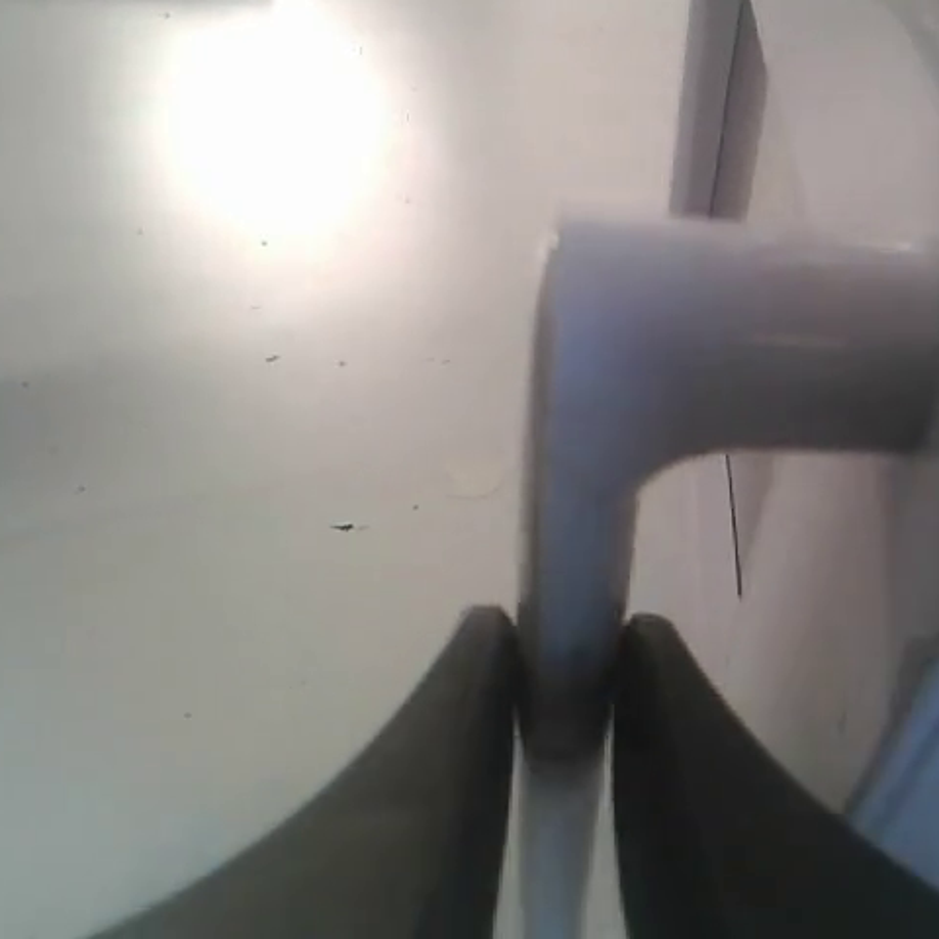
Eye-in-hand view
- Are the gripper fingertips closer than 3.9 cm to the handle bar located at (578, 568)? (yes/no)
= Yes.
